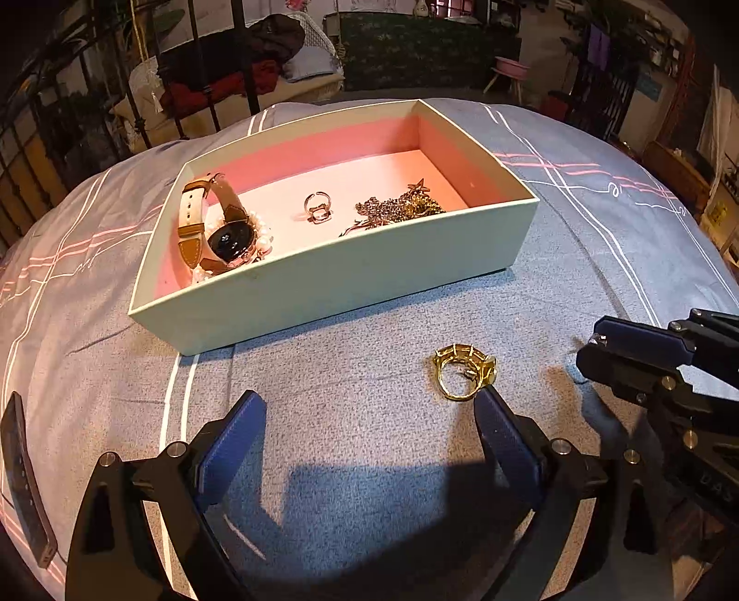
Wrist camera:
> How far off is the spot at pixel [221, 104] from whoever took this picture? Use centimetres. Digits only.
87.4
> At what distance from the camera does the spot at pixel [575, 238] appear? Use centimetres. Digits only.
17.1
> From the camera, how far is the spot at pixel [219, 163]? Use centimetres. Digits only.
18.3
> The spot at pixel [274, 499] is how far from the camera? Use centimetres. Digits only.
9.2
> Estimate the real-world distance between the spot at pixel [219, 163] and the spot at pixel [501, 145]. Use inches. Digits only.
11.0
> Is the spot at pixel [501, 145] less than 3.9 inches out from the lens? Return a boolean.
false
